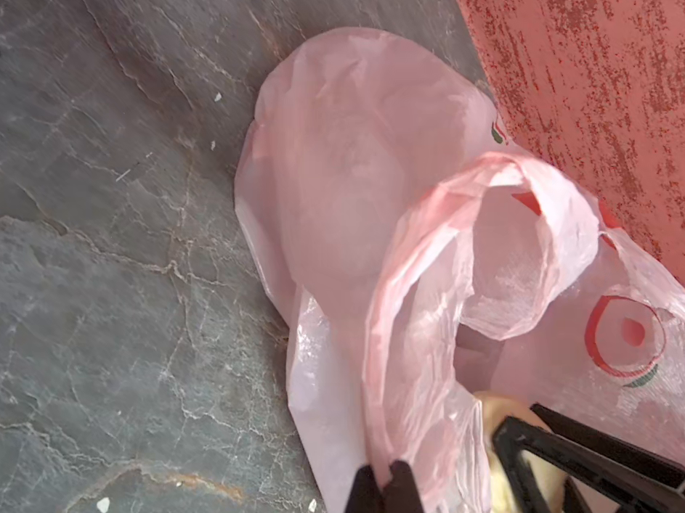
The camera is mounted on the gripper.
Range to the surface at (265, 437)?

Depth: 32cm.

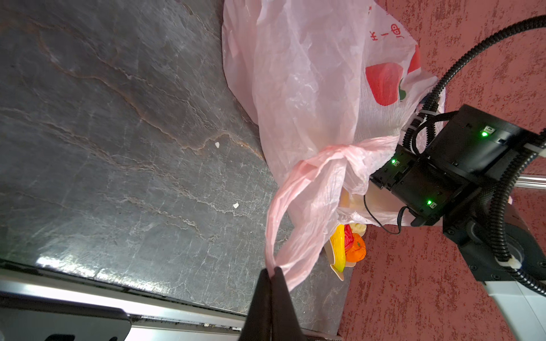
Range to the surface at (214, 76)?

Depth: 21cm.

